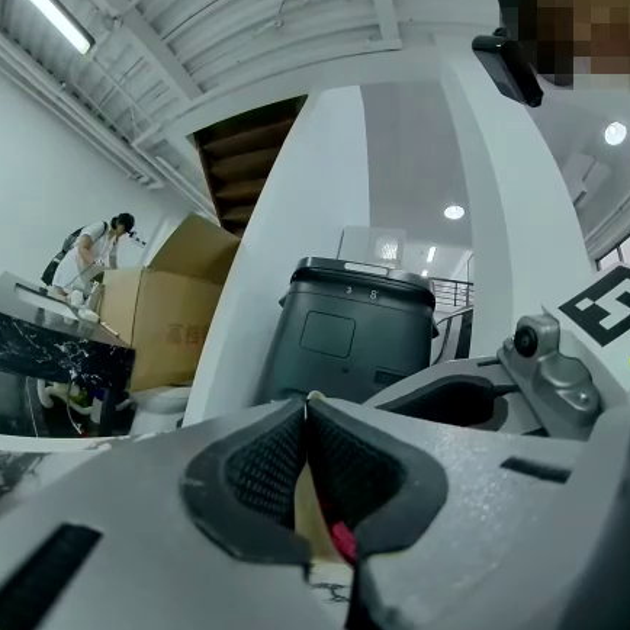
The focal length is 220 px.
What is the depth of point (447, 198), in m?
3.120
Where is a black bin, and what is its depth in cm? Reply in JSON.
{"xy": [353, 330], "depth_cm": 66.0}
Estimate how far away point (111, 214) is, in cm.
239.8
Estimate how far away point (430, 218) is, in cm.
363.4
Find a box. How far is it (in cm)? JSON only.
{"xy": [160, 307], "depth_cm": 74.3}
